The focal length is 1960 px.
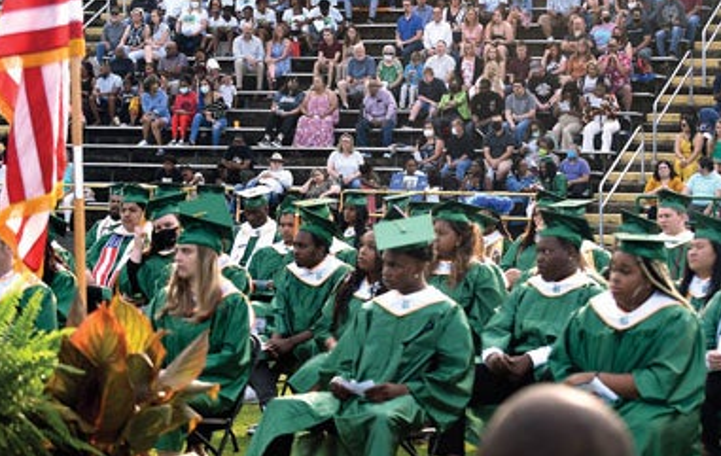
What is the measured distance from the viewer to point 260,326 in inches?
571

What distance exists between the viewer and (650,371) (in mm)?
10219

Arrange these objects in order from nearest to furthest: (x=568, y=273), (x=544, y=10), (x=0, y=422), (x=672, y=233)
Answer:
(x=0, y=422) → (x=568, y=273) → (x=672, y=233) → (x=544, y=10)

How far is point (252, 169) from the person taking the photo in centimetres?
2676

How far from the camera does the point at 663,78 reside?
27256 millimetres

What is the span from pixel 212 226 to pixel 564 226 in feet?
7.11

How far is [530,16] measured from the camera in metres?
29.0

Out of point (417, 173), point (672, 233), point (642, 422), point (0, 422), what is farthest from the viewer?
point (417, 173)

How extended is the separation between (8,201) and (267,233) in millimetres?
7805

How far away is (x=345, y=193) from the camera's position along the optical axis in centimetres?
2296

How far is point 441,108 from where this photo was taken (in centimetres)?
2656

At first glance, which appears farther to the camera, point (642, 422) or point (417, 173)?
point (417, 173)

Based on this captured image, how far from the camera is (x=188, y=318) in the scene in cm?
1141

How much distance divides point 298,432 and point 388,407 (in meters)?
0.52

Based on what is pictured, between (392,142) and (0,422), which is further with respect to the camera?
(392,142)

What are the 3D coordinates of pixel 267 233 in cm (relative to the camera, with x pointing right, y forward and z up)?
(-80, 1701, -5)

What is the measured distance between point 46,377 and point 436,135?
1853cm

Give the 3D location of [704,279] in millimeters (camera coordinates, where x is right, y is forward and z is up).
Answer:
(2273, 12930, -337)

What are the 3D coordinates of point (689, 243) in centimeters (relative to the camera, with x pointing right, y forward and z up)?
(224, 1330, -10)

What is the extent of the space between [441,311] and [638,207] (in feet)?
30.1

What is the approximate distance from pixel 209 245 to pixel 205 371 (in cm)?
76

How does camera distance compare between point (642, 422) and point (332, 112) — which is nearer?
point (642, 422)

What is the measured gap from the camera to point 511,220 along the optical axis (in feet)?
73.8
